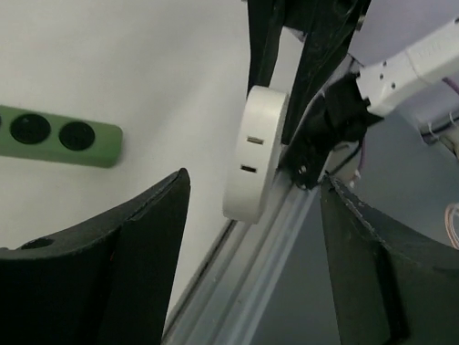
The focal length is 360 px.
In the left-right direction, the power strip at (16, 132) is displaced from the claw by 10.2 inches to the left.
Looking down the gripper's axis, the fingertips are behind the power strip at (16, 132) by 6.1 inches.
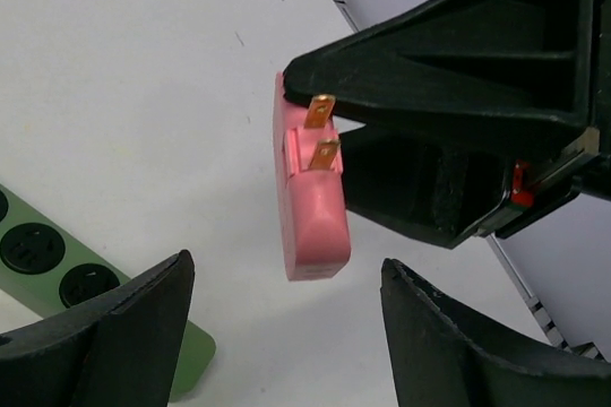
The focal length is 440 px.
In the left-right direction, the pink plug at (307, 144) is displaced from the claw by 0.3 inches to the right.
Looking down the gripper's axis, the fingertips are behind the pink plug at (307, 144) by 0.6 inches.
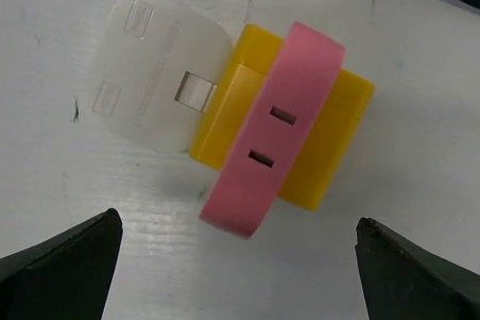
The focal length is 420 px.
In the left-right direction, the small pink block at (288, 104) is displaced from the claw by 0.6 inches to the right.
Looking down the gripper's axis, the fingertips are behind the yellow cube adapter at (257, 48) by 2.3 inches.
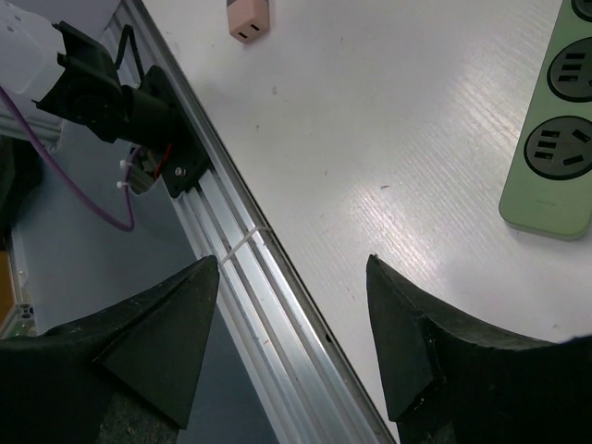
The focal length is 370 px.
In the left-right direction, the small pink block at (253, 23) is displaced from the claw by 1.9 inches to the left.
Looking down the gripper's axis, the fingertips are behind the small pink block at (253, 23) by 12.7 inches.
